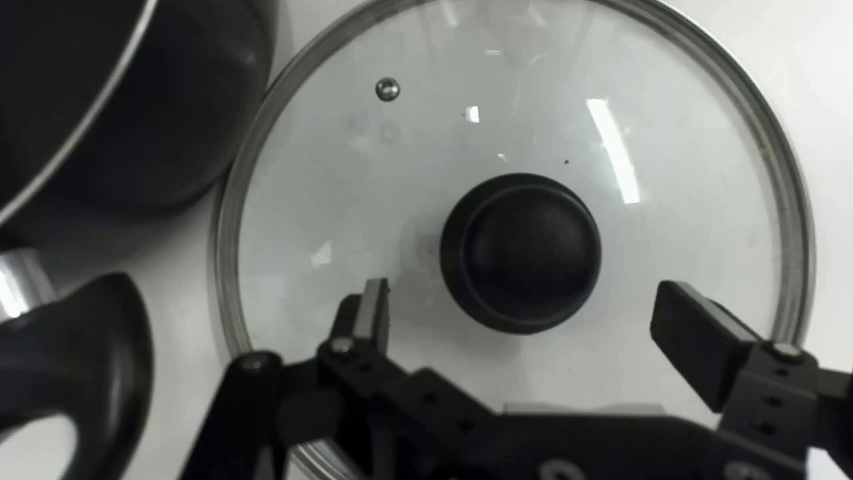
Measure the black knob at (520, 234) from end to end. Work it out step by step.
Real size ≈ 5.5 cm
Endpoints: (520, 173), (520, 333)
Size in the image = 333 - 173 = 160 px
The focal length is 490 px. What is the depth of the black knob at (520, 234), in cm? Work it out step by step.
Depth = focal length × real size / size in the image = 490 × 5.5 / 160 = 16.8 cm
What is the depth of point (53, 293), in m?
0.131
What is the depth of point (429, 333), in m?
0.213
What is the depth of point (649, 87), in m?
0.212
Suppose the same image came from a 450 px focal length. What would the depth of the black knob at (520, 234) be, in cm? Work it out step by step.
Depth = focal length × real size / size in the image = 450 × 5.5 / 160 = 15.5 cm
